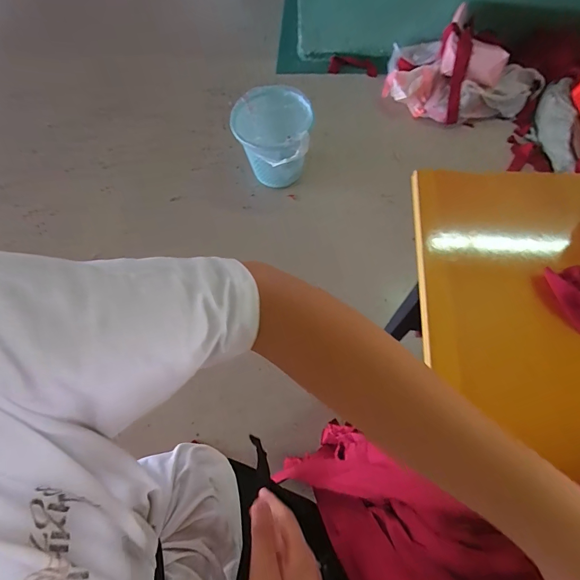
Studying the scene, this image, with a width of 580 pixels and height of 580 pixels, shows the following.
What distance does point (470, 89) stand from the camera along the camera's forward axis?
50.49 inches

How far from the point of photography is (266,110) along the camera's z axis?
1210 millimetres

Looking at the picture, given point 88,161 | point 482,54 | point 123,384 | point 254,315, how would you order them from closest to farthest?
1. point 123,384
2. point 254,315
3. point 482,54
4. point 88,161

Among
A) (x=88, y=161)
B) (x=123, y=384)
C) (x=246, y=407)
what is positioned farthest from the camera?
(x=88, y=161)

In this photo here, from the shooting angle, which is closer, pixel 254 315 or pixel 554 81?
pixel 254 315

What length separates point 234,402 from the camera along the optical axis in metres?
1.014

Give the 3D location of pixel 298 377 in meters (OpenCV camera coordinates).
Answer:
(0.006, 0.063, 0.256)

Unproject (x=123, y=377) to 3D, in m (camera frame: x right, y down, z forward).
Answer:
(-0.096, 0.050, 0.206)

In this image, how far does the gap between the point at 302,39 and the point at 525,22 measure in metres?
0.827

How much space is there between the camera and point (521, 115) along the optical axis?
4.480ft

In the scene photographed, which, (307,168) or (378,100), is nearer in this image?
(378,100)

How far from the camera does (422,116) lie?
1403mm

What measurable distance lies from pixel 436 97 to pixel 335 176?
473 millimetres

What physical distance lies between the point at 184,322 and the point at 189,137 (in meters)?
1.408

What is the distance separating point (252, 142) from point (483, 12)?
3.267ft

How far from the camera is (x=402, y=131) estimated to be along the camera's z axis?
146.3cm

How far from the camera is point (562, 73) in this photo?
4.227ft

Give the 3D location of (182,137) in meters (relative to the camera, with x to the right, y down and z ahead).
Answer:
(-0.430, -0.610, 1.431)

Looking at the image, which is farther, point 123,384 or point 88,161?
point 88,161

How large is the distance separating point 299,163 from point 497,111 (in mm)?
822

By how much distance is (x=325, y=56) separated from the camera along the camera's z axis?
1523mm

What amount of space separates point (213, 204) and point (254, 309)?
122.9 cm

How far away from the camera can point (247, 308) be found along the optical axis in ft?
0.821
